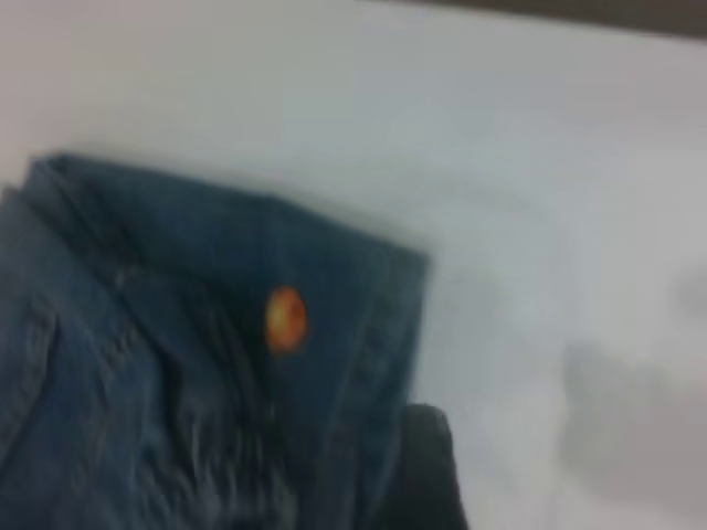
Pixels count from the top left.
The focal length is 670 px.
In camera coordinates, pixel (377, 367) has a depth of 297 mm.
Pixel (126, 34) and pixel (456, 20) are 196 mm apart.
The camera sees pixel (666, 93) at a depth of 289 mm.
Pixel (328, 414) sits 295 mm from the camera.
From where the picture was taken, pixel (653, 91) is about 291 mm away.
Ranking pixel (458, 317) and pixel (126, 34) by depth, the farther comes out as pixel (126, 34).
